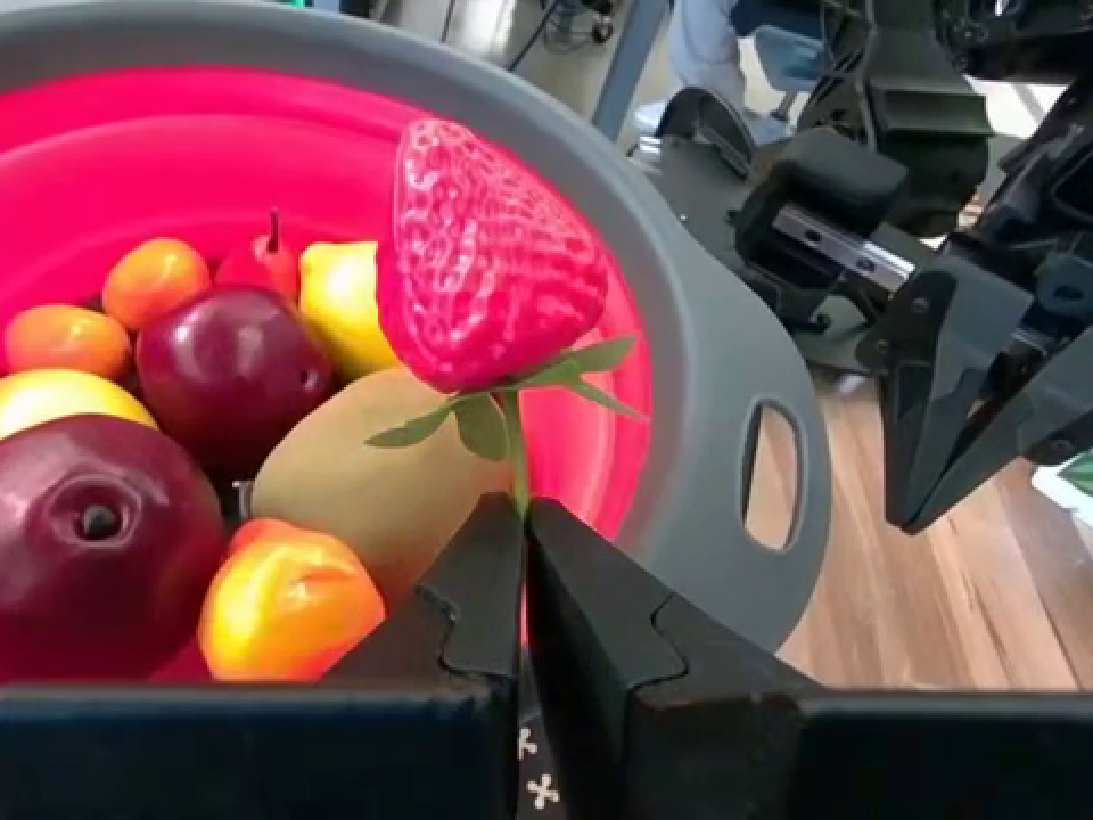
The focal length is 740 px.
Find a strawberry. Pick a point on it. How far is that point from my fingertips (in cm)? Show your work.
Where the fingertips would meet: at (524, 545), depth ≈ 11.0 cm
Strawberry: at (492, 258), depth ≈ 9.6 cm
Ahead = object depth - fingertip depth = 9.6 - 11.0 = -1.4 cm
Right of the fingertips ≈ -0.5 cm
Down from the fingertips ≈ -4.0 cm
Straight-line distance = √(ahead² + right² + down²) = √((-1.4)² + (-0.5)² + (-4.0)²) = 4.3 cm
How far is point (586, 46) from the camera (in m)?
2.278
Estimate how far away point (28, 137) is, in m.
0.177
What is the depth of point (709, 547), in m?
0.118
